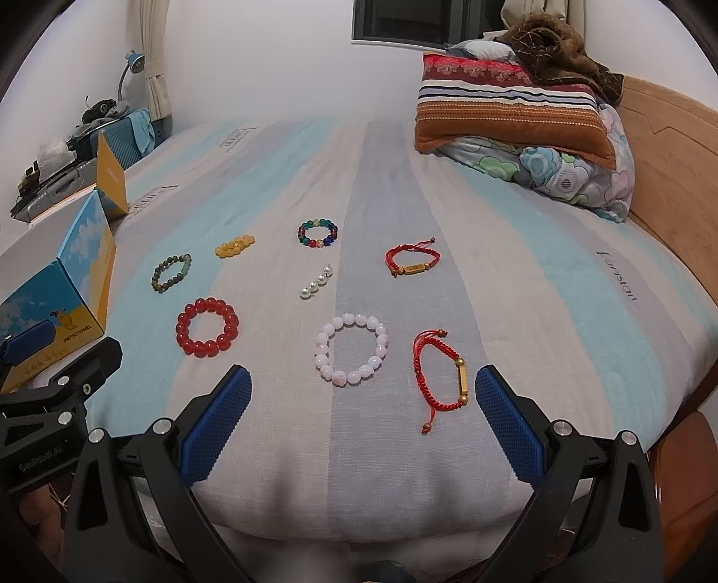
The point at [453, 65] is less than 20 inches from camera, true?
no
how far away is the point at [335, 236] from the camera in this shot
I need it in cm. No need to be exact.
Looks like 38 centimeters.
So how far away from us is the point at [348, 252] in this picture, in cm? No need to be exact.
Estimated at 35 centimeters.
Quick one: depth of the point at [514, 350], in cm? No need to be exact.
Roughly 25 centimeters.
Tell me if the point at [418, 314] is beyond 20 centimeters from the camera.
yes
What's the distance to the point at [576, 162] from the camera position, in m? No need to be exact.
0.55 meters or so.
